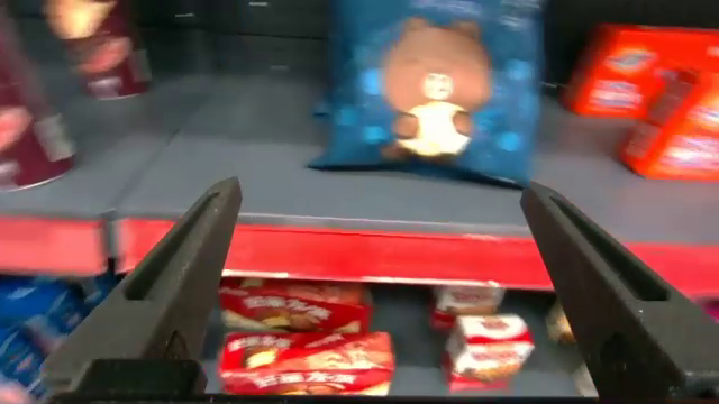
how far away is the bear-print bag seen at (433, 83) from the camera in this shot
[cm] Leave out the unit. 28.4
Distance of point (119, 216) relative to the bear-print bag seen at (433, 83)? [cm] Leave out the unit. 26.1
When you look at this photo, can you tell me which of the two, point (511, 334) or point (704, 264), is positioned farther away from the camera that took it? point (511, 334)
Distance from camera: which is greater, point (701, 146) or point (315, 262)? point (701, 146)
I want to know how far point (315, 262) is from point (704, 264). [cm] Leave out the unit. 31.4
